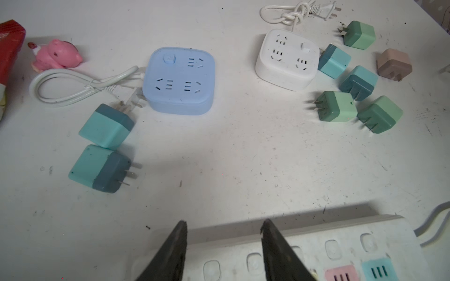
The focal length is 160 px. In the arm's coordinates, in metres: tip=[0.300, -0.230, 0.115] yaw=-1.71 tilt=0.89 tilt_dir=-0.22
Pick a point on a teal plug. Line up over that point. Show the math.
Teal plug: at (100, 168)
Spot straight below the gripper: (213, 220)
Offset right in the image: about -0.126 m
Offset up in the image: about 0.051 m
Image right, in the arm's axes = (cos(yaw), sin(yaw)) = (cos(-1.71), sin(-1.71)) = (-0.139, -0.990)
Image up, in the arm's axes = (-sin(yaw), cos(yaw)) = (0.990, -0.139)
Move = offset right * image right + offset up * image up = -0.126 * (-0.139, -0.990) + 0.051 * (0.990, -0.139) = (0.068, 0.118) m
Target = tip + move = (0.300, -0.230) + (0.068, 0.118) = (0.368, -0.112) m
Distance to move = sqrt(0.068^2 + 0.118^2) = 0.136 m
Already lined up (within 0.02 m)? 0.136 >= 0.02, so no
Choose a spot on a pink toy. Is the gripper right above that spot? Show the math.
Pink toy: at (58, 55)
Spot straight below the gripper: (213, 220)
Offset right in the image: about -0.225 m
Offset up in the image: about 0.202 m
Image right, in the arm's axes = (cos(yaw), sin(yaw)) = (cos(-1.71), sin(-1.71)) = (-0.139, -0.990)
Image up, in the arm's axes = (-sin(yaw), cos(yaw)) = (0.990, -0.139)
Move = offset right * image right + offset up * image up = -0.225 * (-0.139, -0.990) + 0.202 * (0.990, -0.139) = (0.231, 0.195) m
Target = tip + move = (0.300, -0.230) + (0.231, 0.195) = (0.531, -0.035) m
Distance to move = sqrt(0.231^2 + 0.195^2) = 0.302 m
Lined up (within 0.02 m)? 0.302 >= 0.02, so no
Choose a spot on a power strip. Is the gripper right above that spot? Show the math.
Power strip: at (369, 249)
Spot straight below the gripper: (213, 220)
Offset right in the image: about 0.162 m
Offset up in the image: about -0.027 m
Image right, in the arm's axes = (cos(yaw), sin(yaw)) = (cos(-1.71), sin(-1.71)) = (-0.139, -0.990)
Image up, in the arm's axes = (-sin(yaw), cos(yaw)) = (0.990, -0.139)
Move = offset right * image right + offset up * image up = 0.162 * (-0.139, -0.990) + (-0.027) * (0.990, -0.139) = (-0.049, -0.157) m
Target = tip + move = (0.300, -0.230) + (-0.049, -0.157) = (0.251, -0.387) m
Distance to move = sqrt((-0.049)^2 + (-0.157)^2) = 0.164 m
Lined up (within 0.02 m)? 0.164 >= 0.02, so no
